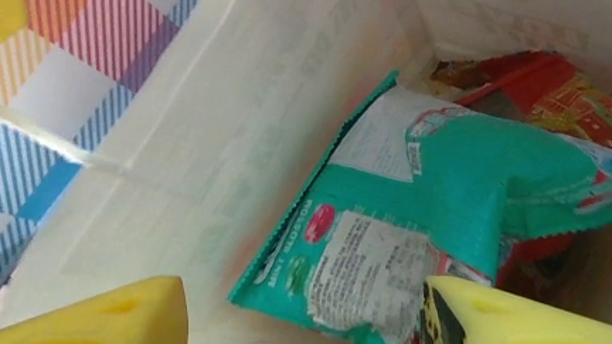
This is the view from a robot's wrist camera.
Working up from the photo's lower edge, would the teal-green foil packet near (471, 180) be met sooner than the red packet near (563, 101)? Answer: yes
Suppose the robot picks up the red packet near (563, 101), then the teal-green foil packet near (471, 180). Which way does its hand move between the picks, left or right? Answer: left
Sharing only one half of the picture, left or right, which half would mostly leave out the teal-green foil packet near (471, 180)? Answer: left
